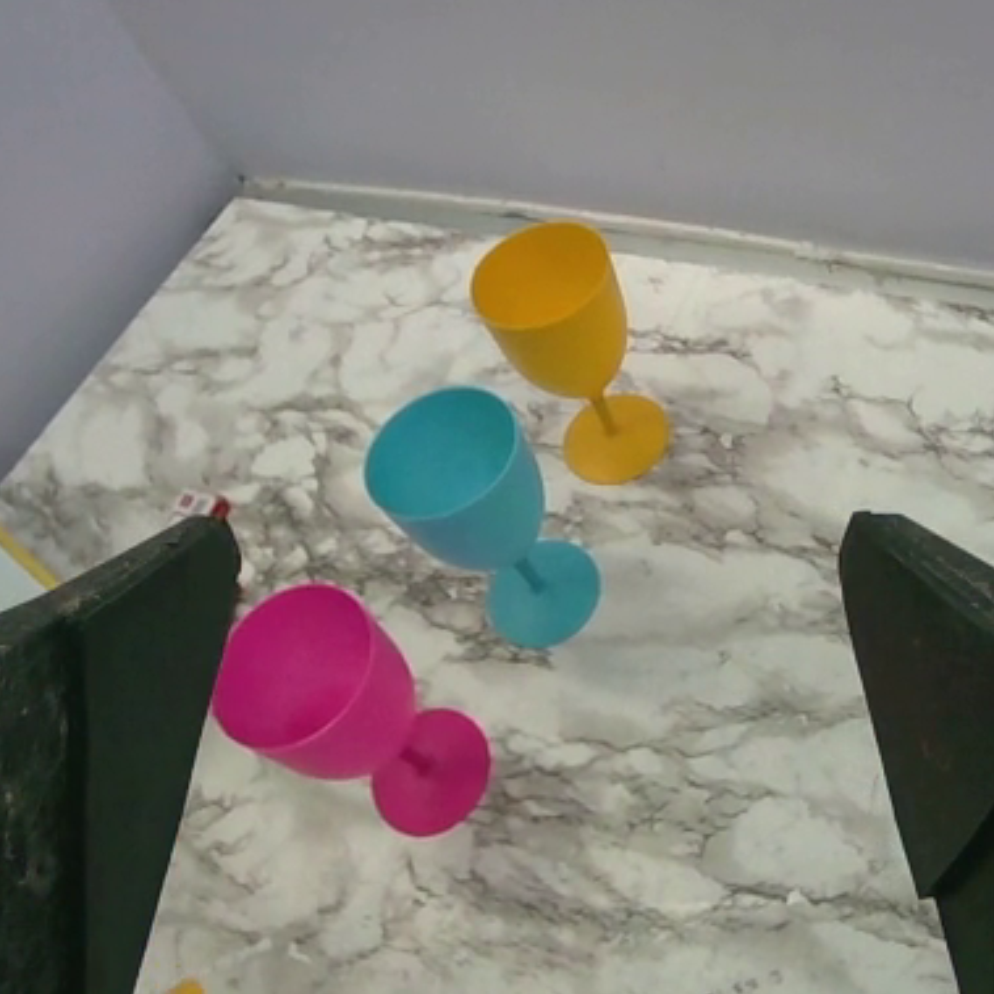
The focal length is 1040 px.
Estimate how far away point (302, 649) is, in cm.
52.4
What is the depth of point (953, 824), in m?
0.106
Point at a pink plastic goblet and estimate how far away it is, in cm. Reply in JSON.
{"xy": [313, 691], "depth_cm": 52.8}
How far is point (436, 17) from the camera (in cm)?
75.5
